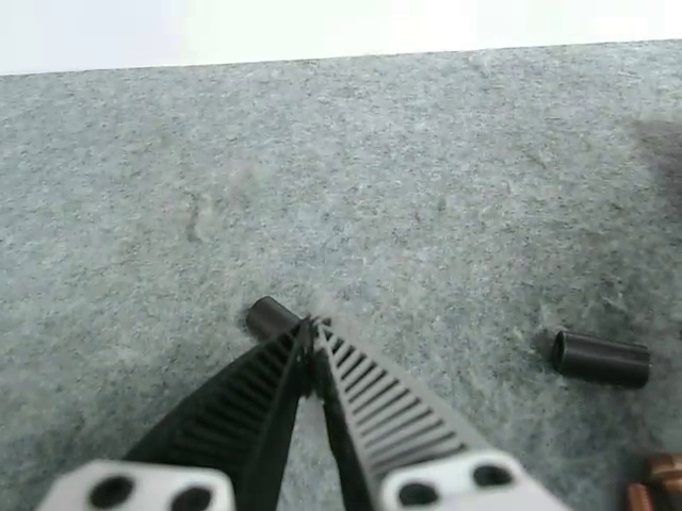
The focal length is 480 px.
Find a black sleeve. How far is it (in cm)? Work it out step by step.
Position in the image: (269, 315)
Edge pixels: (254, 336), (284, 307)
Size in the image = √((284 - 254)² + (336 - 307)²) = 42 px
True size ≈ 1.9 cm
Depth = focal length × true size / size in the image = 480 × 1.9 / 42 = 21.7 cm
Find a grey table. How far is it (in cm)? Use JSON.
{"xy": [426, 192], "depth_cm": 28.9}
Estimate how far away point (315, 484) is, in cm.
17.9
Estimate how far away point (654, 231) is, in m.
0.257
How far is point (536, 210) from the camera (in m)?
0.273
